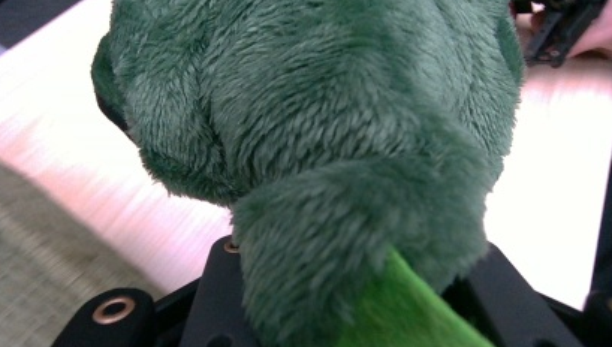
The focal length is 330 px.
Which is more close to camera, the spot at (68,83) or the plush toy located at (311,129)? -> the plush toy located at (311,129)
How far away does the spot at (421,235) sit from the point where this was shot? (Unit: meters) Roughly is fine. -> 0.07m
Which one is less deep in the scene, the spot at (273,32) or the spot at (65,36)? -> the spot at (273,32)
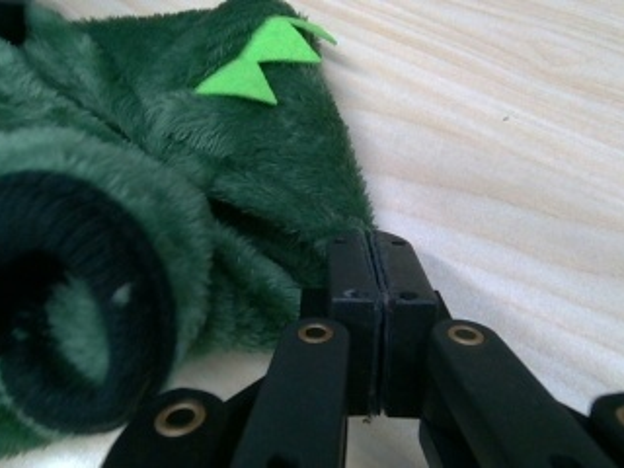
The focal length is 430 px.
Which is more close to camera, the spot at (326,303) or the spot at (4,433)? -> the spot at (326,303)
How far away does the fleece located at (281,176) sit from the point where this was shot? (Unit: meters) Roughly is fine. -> 0.10m
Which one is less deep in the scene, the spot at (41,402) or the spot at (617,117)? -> the spot at (41,402)
